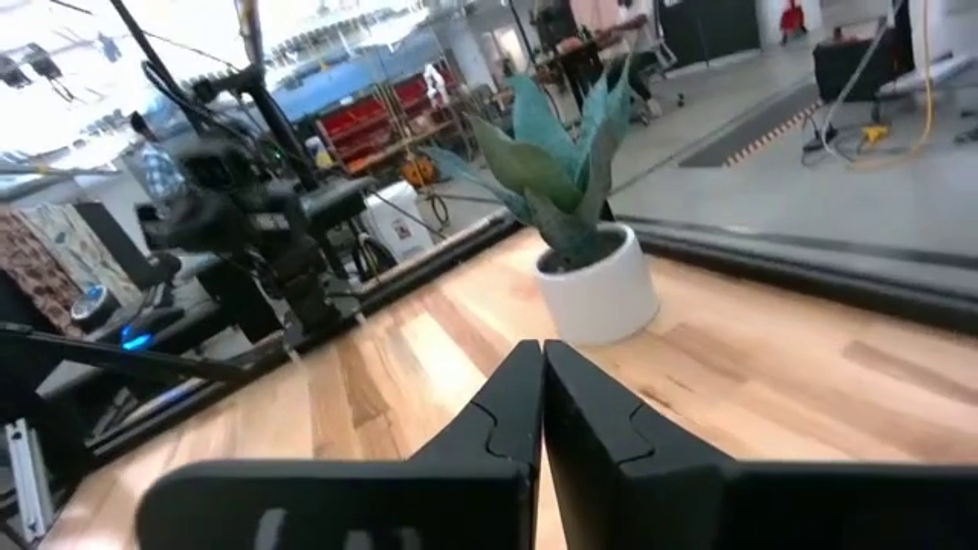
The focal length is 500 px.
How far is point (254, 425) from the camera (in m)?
0.539
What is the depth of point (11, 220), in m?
2.940
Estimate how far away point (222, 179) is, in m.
0.538
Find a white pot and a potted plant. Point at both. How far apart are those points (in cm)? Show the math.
White pot: pixel (602, 303), depth ≈ 42.0 cm
Potted plant: pixel (552, 168), depth ≈ 38.3 cm
Difference across the image ≈ 11.6 cm
Depth difference = 42.0 − 38.3 = 3.7 cm
Distance = √(difference across the image² + depth difference²) = √(11.6² + 3.7²) = 12.2 cm
